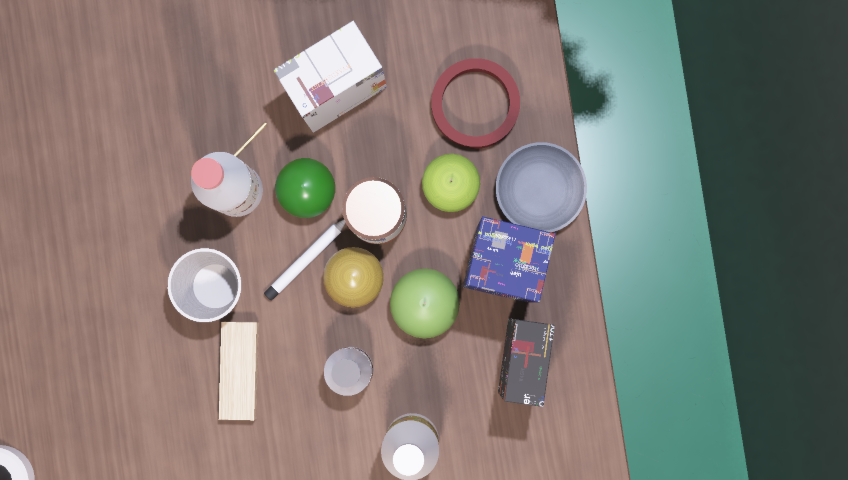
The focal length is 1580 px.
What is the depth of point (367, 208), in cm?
166.4
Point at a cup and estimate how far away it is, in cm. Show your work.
Position in the image: (204, 285)
Edge pixels: (204, 249), (204, 321)
Size in pixels = 321 - 249 = 72 px
True size ≈ 7.8 cm
Depth = focal length * true size / size in pixels = 1580 * 7.8 / 72 = 171.2 cm
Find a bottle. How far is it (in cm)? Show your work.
Position in the image: (410, 447)
Edge pixels: (382, 446), (438, 446)
Size in pixels = 438 - 382 = 56 px
True size ≈ 5.7 cm
Depth = focal length * true size / size in pixels = 1580 * 5.7 / 56 = 160.8 cm
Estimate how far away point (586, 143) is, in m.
2.563
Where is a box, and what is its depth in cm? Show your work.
Position in the image: (509, 260)
Edge pixels: (471, 251), (546, 269)
Size in pixels = sqrt((546 - 471)^2 + (269 - 251)^2) = 77 px
True size ≈ 7.7 cm
Depth = focal length * true size / size in pixels = 1580 * 7.7 / 77 = 158.0 cm
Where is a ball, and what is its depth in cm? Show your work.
Position in the image: (305, 188)
Edge pixels: (275, 188), (334, 188)
Size in pixels = 334 - 275 = 59 px
True size ≈ 6.4 cm
Depth = focal length * true size / size in pixels = 1580 * 6.4 / 59 = 171.4 cm
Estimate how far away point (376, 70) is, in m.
1.639
